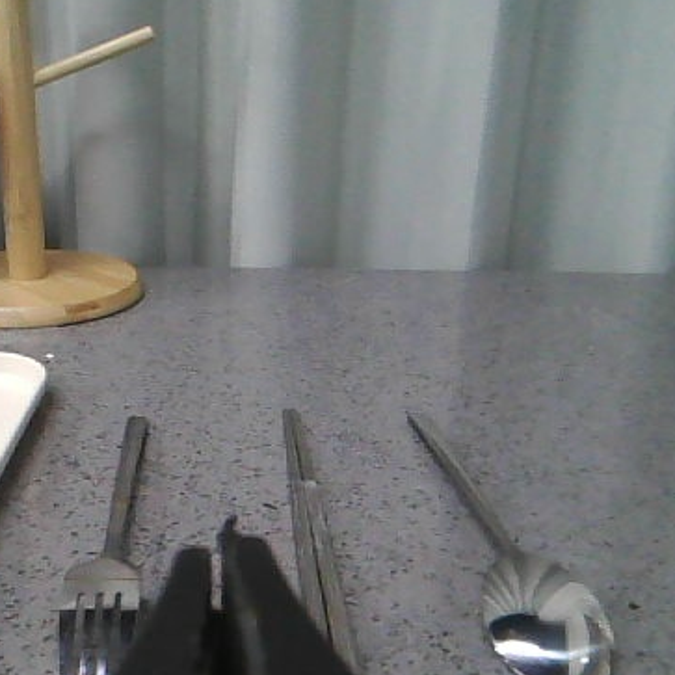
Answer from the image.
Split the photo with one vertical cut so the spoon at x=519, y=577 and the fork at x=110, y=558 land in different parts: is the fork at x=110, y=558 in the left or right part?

left

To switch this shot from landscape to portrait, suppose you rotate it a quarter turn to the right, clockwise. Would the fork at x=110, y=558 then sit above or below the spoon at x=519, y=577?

above

